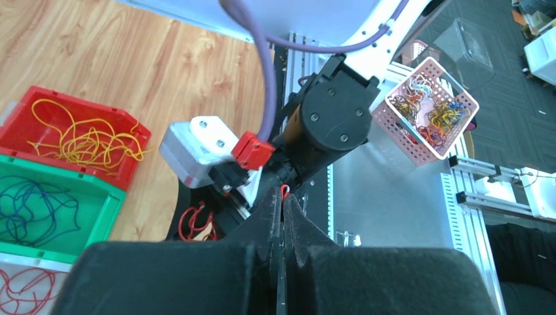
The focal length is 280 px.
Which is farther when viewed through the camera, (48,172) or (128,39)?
(128,39)

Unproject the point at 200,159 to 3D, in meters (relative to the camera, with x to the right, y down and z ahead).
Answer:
(-0.050, -0.001, 0.172)

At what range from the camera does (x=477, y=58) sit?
3.657 ft

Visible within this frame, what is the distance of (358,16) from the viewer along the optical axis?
2.429ft

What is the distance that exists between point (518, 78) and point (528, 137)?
80.3cm

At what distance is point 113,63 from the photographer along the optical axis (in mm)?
585

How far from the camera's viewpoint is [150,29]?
25.54 inches

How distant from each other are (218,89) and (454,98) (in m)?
0.686

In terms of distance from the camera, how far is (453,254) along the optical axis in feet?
0.112

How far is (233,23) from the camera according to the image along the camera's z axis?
0.781 m

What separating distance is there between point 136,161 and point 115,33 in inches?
12.85

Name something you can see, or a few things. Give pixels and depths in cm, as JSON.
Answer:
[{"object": "red bin", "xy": [79, 169], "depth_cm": 41.4}]

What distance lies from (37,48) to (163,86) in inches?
9.34

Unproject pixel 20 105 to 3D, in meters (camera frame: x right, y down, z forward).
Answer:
(-0.396, -0.082, 0.423)

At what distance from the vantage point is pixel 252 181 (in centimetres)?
21.4

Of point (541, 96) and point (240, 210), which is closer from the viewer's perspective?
point (240, 210)

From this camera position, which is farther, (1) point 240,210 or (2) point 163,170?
(2) point 163,170

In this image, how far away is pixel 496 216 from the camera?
83.4 cm
